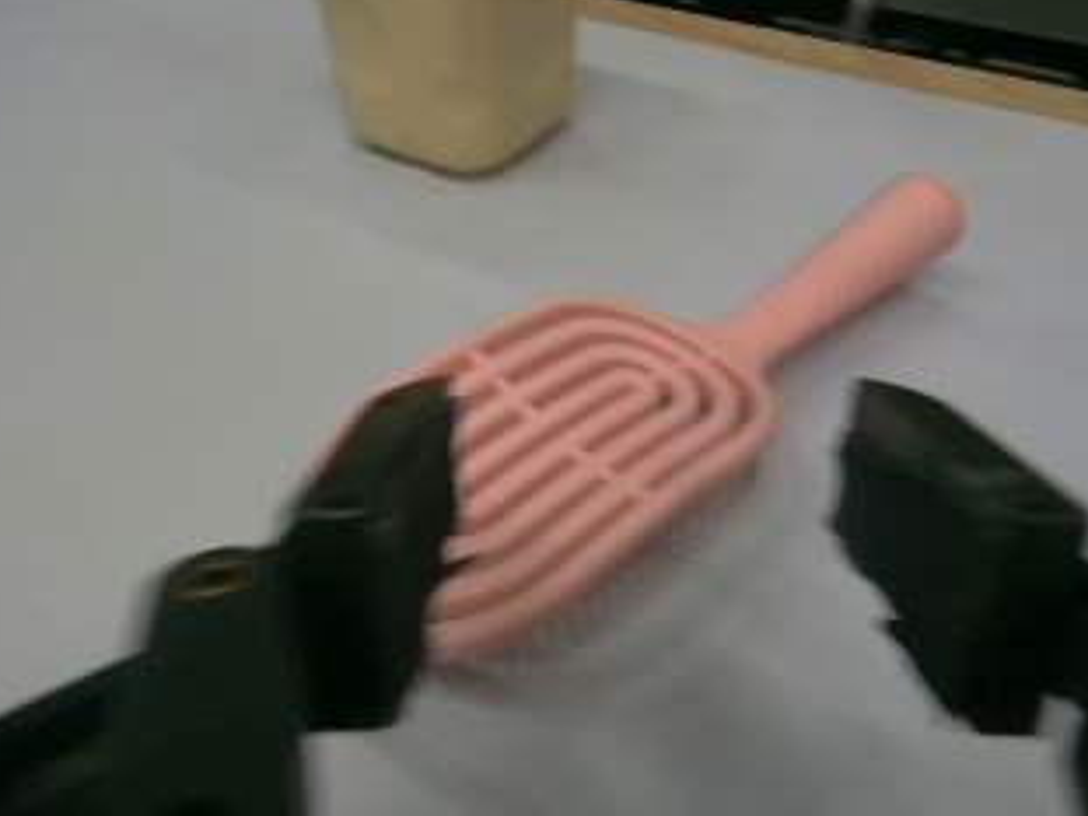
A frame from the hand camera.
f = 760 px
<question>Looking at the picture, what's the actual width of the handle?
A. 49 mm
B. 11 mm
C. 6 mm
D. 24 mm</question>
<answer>D. 24 mm</answer>
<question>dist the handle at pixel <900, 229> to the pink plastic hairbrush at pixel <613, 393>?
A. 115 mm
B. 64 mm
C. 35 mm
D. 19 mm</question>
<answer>A. 115 mm</answer>
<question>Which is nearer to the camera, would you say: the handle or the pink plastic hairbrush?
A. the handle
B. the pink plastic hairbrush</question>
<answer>B. the pink plastic hairbrush</answer>
